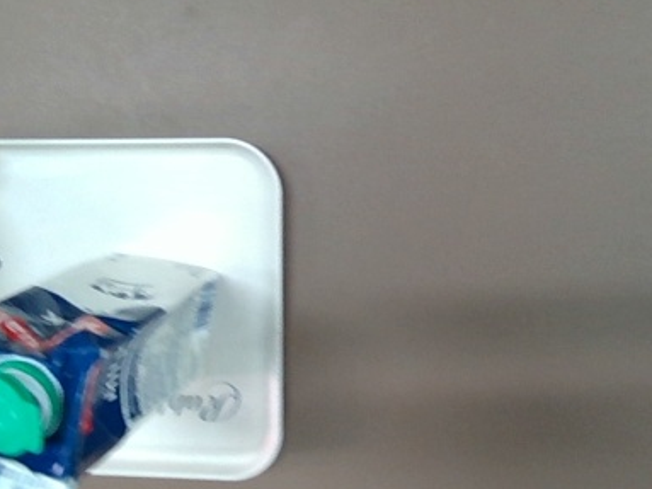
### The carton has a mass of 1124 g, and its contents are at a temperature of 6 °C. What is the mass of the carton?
1124 g

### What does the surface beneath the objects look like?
It is a plain, greyish-brown surface.

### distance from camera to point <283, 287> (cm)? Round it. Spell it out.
Forty-two centimetres

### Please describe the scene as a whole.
A blue-and-white carton with a green cap appears at the lower left, over a white tray with rounded corners. The tray is cut off by the left edge of the photo and rests on a plain greyish-brown surface. The rest of the surface, to the right, is empty.

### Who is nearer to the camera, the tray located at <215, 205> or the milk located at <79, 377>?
The milk

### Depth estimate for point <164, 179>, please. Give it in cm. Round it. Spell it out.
Forty-one centimetres

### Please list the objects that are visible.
A carton with a cap, and a tray.

